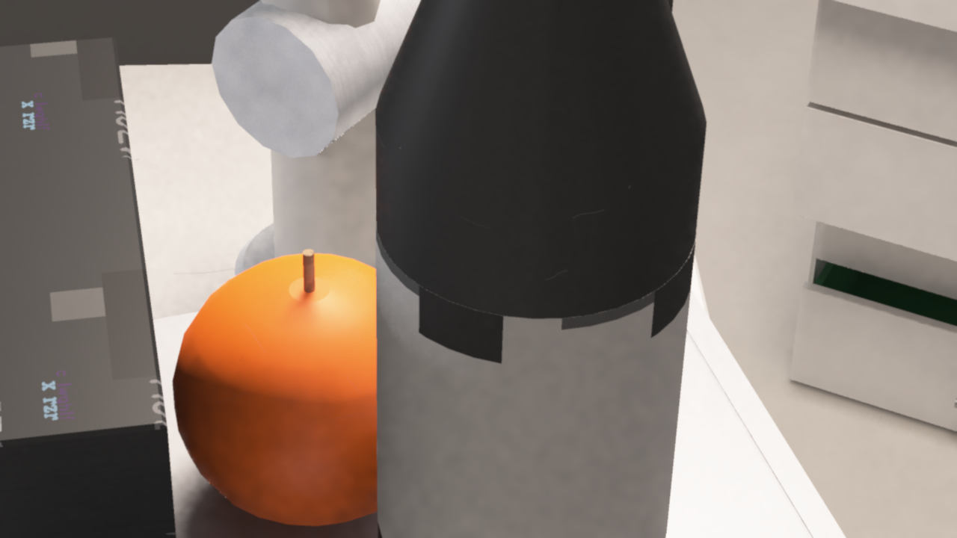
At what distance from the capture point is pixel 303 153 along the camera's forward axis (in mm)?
1001

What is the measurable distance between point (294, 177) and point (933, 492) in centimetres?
150.8

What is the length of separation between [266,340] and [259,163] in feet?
2.327

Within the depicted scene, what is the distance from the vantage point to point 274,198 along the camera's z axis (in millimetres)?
1052

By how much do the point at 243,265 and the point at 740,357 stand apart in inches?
60.89

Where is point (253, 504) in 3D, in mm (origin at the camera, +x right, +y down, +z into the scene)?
(-49, 52, 514)

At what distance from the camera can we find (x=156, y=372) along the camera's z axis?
425mm

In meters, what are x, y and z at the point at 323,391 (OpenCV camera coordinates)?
(-0.033, 0.026, 0.500)

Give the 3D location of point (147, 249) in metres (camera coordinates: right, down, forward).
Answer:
(-0.162, -0.009, 1.146)

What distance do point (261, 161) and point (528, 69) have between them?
2.702ft

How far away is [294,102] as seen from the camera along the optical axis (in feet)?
3.243

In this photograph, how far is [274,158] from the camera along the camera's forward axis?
1036 millimetres

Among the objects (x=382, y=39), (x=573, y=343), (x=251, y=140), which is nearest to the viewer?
(x=573, y=343)

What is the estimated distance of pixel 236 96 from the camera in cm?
100.7

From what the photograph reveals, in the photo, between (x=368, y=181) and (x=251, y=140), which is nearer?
(x=368, y=181)

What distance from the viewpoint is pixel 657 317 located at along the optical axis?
1.401 ft

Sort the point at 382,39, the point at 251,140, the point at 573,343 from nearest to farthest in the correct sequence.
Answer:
the point at 573,343, the point at 382,39, the point at 251,140

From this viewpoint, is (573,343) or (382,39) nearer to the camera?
(573,343)

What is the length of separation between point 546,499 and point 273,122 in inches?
22.81

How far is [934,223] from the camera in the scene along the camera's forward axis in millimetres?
2246

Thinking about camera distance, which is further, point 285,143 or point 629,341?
point 285,143

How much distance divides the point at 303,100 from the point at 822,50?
127.4cm

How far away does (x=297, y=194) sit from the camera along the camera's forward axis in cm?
103.5
